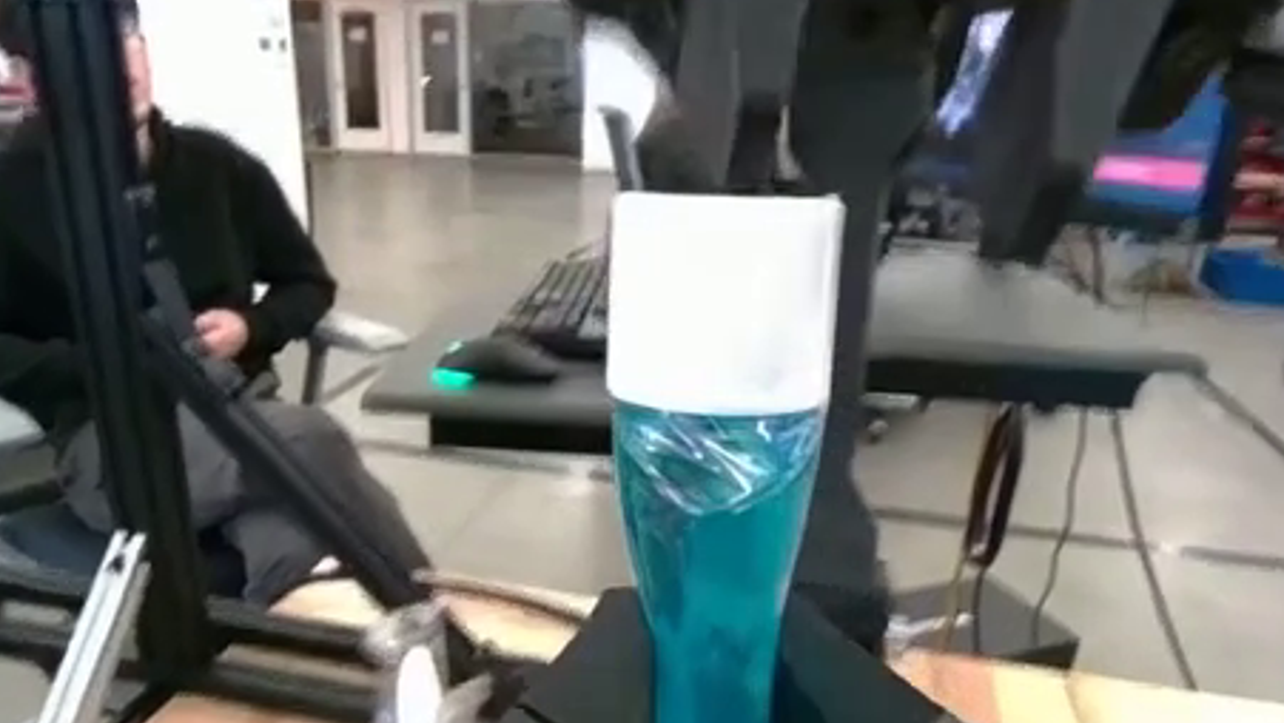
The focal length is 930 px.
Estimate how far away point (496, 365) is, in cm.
91.9
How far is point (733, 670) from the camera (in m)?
0.090
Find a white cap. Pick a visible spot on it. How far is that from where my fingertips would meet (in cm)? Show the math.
Where the fingertips would meet: pixel (705, 628), depth ≈ 10.9 cm
White cap: pixel (724, 260), depth ≈ 8.3 cm
Ahead = object depth - fingertip depth = 8.3 - 10.9 = -2.6 cm
Right of the fingertips ≈ -0.1 cm
Down from the fingertips ≈ -3.7 cm
Distance = √(ahead² + right² + down²) = √((-2.6)² + (-0.1)² + (-3.7)²) = 4.5 cm
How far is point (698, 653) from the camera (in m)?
0.089
